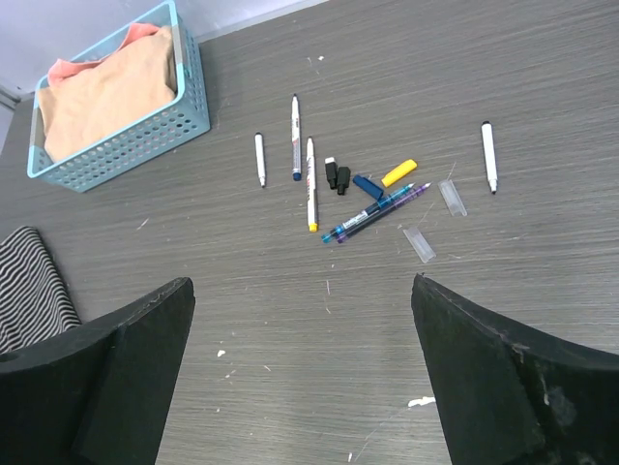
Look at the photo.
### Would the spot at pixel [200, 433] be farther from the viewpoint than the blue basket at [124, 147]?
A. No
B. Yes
A. No

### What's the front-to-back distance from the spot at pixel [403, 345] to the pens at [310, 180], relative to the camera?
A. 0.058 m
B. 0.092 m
B. 0.092 m

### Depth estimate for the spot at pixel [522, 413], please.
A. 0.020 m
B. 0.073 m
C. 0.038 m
B. 0.073 m

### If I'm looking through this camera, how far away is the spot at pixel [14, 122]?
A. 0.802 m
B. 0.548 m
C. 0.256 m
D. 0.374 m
A. 0.802 m

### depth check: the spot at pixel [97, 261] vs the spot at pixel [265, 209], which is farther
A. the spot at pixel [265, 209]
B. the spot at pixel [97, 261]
B. the spot at pixel [97, 261]

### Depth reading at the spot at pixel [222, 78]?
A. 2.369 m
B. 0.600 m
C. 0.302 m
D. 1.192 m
B. 0.600 m

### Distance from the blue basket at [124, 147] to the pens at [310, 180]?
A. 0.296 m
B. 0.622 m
A. 0.296 m

